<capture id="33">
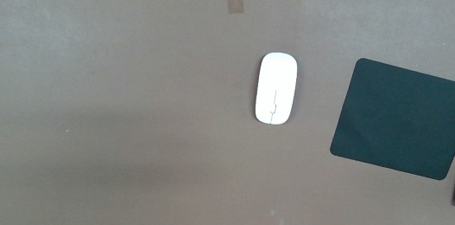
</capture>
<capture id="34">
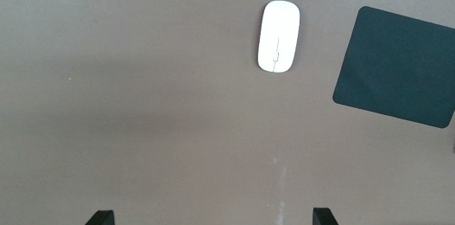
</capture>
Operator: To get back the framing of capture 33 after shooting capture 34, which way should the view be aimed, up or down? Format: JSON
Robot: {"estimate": "up"}
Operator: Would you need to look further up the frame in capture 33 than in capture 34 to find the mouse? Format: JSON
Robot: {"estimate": "no"}
